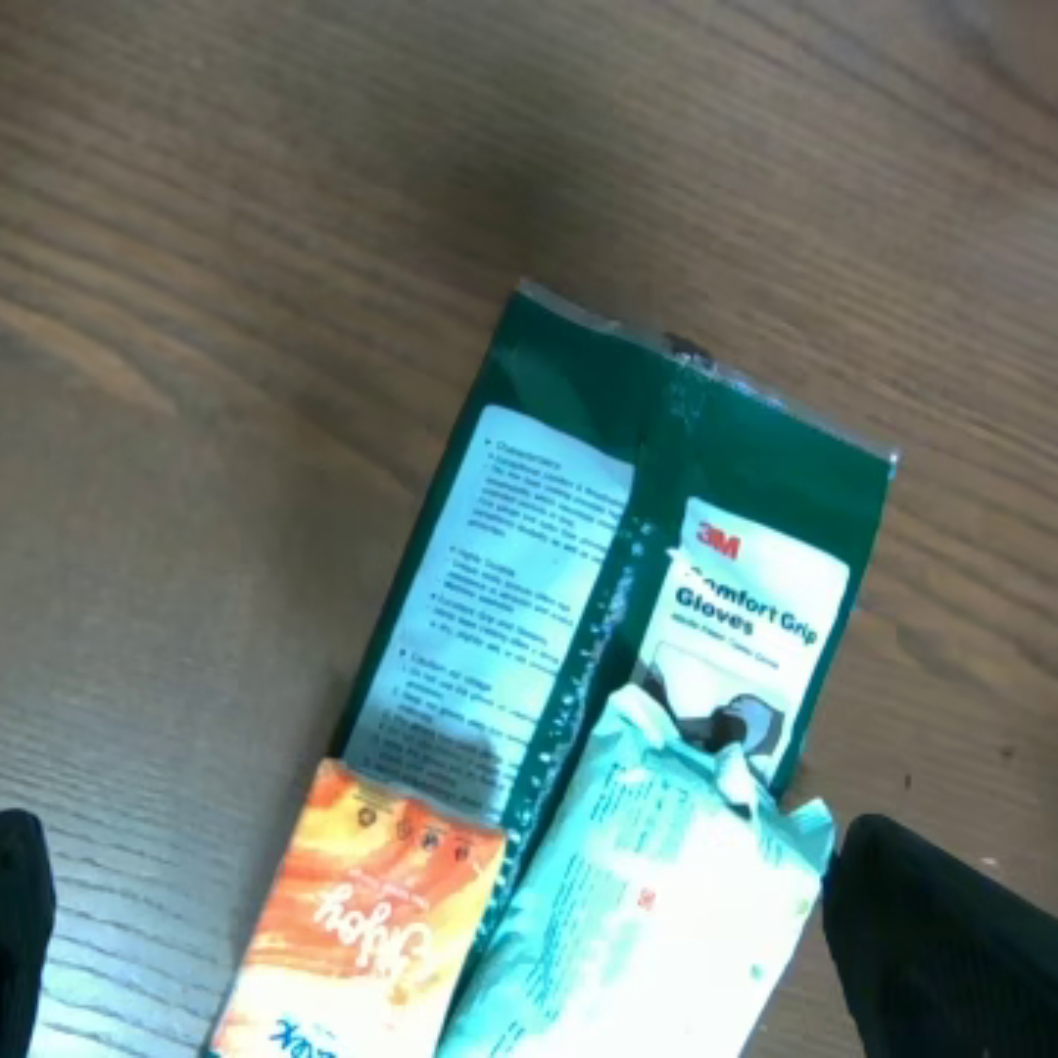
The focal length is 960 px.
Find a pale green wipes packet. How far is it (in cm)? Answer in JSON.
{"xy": [665, 900], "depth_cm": 24.8}
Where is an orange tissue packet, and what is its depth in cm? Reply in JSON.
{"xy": [357, 950], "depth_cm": 23.1}
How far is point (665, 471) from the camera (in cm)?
29.6
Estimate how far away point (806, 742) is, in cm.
30.1
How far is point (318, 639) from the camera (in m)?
0.28
